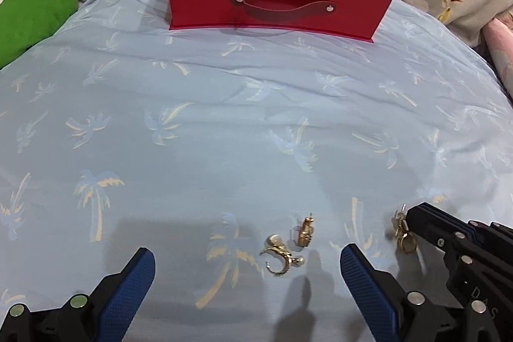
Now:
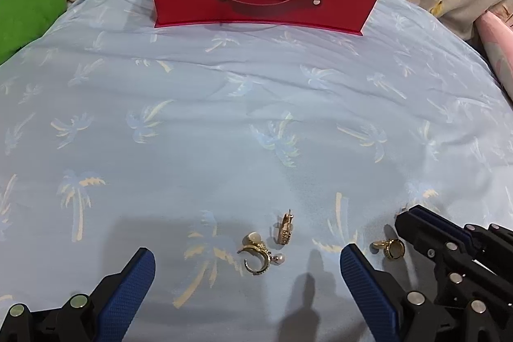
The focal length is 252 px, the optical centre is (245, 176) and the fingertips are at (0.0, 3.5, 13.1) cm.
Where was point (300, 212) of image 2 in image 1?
[319, 215]
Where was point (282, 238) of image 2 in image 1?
[303, 241]
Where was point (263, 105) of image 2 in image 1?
[281, 111]
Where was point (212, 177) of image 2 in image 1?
[231, 180]
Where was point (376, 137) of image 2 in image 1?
[389, 144]
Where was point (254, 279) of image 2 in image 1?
[276, 280]
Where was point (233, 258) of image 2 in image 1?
[255, 259]
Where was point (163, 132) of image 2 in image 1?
[182, 134]
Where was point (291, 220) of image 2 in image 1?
[312, 224]
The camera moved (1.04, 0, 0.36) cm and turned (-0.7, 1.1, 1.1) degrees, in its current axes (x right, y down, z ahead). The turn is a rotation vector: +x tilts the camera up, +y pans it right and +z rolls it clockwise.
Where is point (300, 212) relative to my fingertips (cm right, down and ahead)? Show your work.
Same point in image 1: (319, 215)
Lens distortion: too large to triangulate
Depth by eye ≈ 15.7 cm
Right of the camera = (x - centre x) × depth / focal length = (300 - 245) × 15.7 / 252 = 3.4 cm
Down from the camera = (y - centre y) × depth / focal length = (212 - 176) × 15.7 / 252 = 2.2 cm
Offset = (right, down, depth) - fingertips = (3.4, 2.2, 15.7) - (0.0, 3.5, 13.1) = (3.4, -1.3, 2.6) cm
Would closing now pinch that exact spot? no
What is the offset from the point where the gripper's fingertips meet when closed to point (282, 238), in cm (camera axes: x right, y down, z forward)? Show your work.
Same point in image 1: (303, 241)
Lens distortion: too large to triangulate
Depth by eye ≈ 13.7 cm
Right of the camera ≈ 2.1 cm
Down from the camera ≈ 3.5 cm
Offset = (right, down, depth) - fingertips = (2.1, 3.5, 13.7) - (0.0, 3.5, 13.1) = (2.1, 0.0, 0.6) cm
Would closing now pinch that exact spot? maybe
